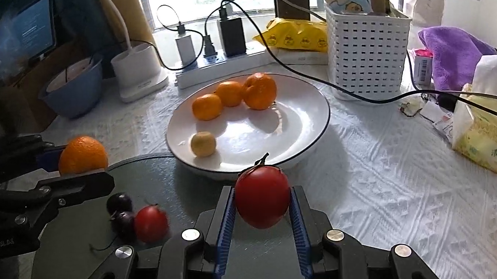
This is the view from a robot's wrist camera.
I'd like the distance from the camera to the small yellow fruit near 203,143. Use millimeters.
About 211 millimeters.
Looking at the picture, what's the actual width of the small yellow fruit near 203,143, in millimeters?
About 26 millimeters.
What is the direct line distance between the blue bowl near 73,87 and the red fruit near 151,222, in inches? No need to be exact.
About 13 inches.
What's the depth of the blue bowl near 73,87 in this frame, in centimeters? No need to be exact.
About 29 centimeters.
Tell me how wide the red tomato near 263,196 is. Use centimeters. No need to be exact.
About 3 centimeters.
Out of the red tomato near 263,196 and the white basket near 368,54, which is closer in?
The red tomato.
